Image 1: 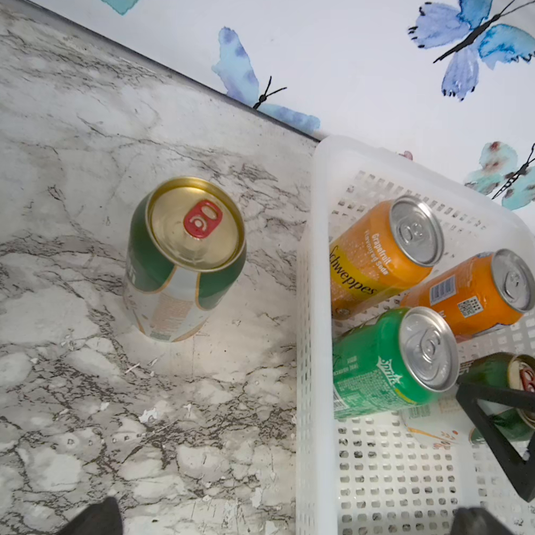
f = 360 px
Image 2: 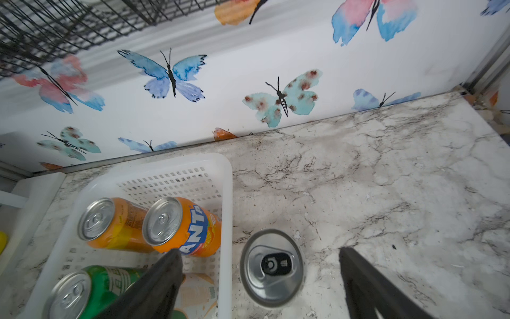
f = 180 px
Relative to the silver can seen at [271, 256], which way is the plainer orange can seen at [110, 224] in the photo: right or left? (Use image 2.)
left

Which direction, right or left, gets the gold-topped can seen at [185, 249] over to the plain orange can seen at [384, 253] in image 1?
right

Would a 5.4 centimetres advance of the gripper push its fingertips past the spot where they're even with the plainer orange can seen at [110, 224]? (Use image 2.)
nope

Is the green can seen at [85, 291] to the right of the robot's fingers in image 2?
nope

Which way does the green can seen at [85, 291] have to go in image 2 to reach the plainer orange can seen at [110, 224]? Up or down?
up

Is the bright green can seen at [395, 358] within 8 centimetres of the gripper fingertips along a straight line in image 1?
nope

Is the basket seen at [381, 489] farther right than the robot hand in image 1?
yep

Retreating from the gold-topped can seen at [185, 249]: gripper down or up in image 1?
down

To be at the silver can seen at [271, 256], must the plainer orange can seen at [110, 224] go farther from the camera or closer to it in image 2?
closer

